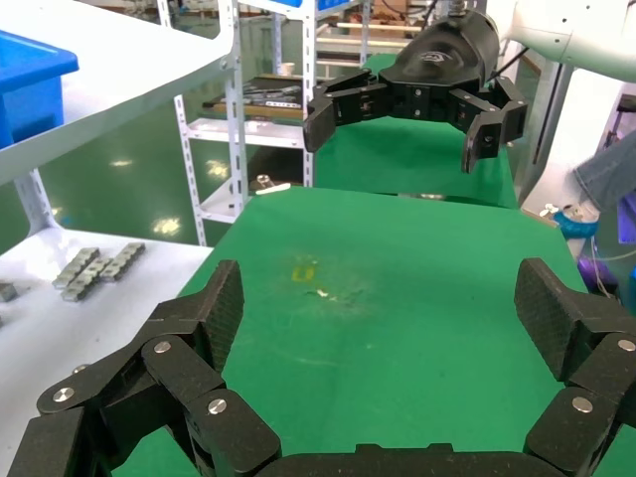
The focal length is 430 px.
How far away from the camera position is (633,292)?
6.051 ft

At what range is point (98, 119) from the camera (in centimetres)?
41.3

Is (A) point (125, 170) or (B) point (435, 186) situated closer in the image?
(B) point (435, 186)

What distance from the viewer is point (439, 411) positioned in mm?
450

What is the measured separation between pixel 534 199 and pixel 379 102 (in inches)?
63.98

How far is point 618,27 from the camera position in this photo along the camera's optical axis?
46.4 centimetres

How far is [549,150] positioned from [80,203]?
229.0 centimetres

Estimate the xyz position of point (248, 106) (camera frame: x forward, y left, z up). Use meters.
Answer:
(1.504, 0.233, 0.451)

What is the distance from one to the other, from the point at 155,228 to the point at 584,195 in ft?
6.36

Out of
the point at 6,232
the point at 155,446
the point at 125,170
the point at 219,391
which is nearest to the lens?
the point at 219,391

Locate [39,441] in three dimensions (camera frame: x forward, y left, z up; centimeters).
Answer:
(8.5, 5.3, -3.9)

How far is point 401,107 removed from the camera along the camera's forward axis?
1.066 ft

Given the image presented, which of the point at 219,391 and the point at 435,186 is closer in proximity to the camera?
the point at 219,391

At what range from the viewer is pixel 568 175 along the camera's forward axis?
64.22 inches

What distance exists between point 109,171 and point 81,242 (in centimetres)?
202.0

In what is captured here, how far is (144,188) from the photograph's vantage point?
252.5 cm

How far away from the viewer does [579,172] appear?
1575 mm

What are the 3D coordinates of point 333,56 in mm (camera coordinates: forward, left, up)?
(2562, -95, 1078)

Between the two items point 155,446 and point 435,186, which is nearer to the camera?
point 155,446

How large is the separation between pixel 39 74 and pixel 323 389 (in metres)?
0.39

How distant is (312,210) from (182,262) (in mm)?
271

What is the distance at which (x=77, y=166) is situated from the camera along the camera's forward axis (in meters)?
2.75

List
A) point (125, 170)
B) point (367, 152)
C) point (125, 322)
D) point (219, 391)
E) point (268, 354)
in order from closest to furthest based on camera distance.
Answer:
point (219, 391) → point (268, 354) → point (125, 322) → point (367, 152) → point (125, 170)
